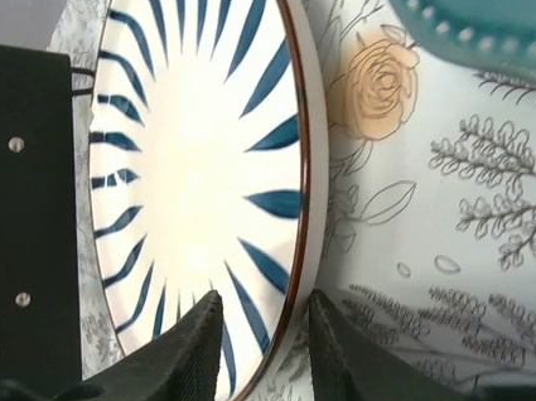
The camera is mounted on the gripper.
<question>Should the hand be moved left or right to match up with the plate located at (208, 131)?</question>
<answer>The plate located at (208, 131) is positioned to the gripper's left.</answer>
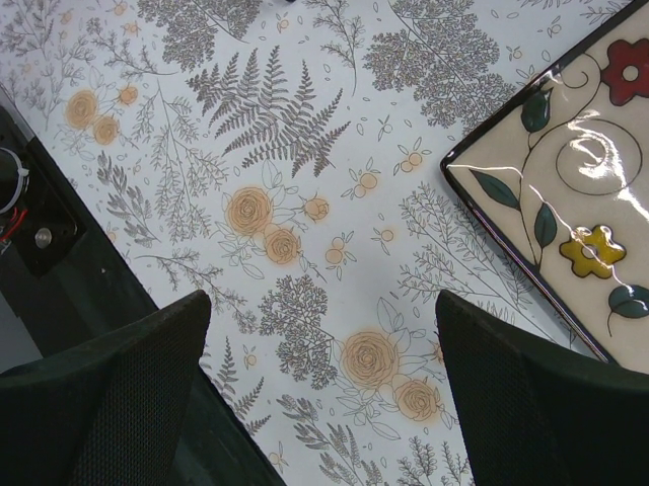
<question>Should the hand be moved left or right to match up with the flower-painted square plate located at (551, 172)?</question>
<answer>The flower-painted square plate located at (551, 172) is positioned to the gripper's right.</answer>
